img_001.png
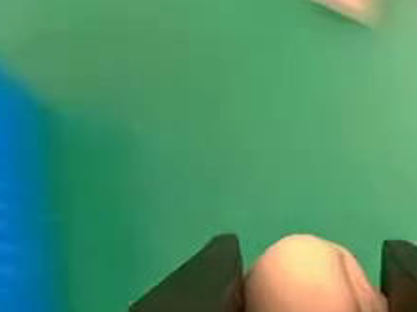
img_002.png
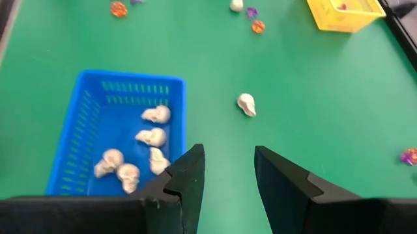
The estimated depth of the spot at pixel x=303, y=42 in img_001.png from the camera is two hundred thirteen millimetres.
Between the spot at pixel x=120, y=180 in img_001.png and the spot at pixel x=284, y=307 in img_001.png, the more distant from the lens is the spot at pixel x=120, y=180 in img_001.png.
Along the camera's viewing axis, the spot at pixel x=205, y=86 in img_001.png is two hundred twenty-one millimetres out.
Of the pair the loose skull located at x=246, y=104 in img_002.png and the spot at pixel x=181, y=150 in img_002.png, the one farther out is the loose skull located at x=246, y=104 in img_002.png.
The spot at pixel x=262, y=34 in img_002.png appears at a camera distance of three hundred eighty-three millimetres.
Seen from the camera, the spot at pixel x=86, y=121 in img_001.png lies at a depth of two hundred thirty-four millimetres.
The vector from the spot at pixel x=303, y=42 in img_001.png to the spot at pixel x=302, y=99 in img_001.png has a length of twenty millimetres.
